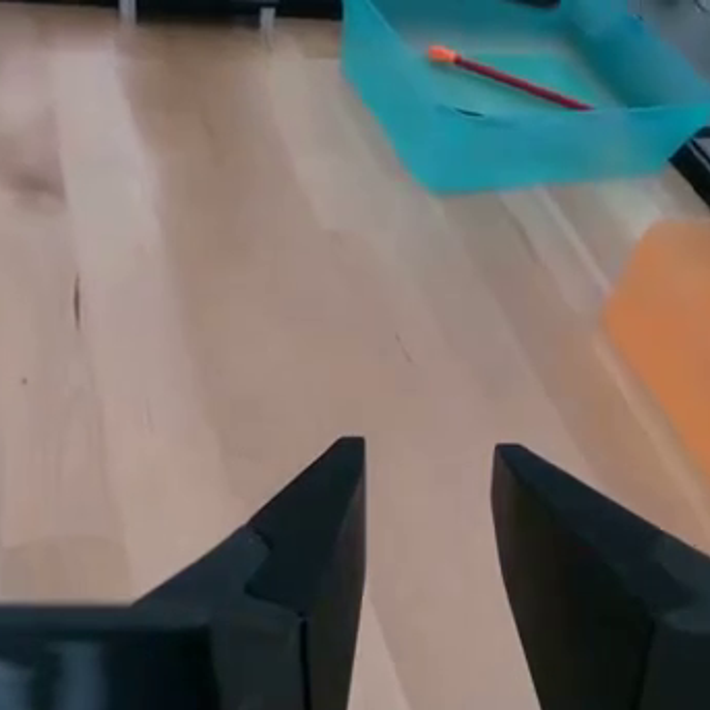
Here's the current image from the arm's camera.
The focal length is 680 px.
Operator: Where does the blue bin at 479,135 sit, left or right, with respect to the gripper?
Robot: Right.
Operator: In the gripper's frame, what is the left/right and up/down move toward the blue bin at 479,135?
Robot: 2.6 in to the right / 1.8 in up.
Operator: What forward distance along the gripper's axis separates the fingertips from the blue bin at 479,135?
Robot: Roughly 14.3 in.
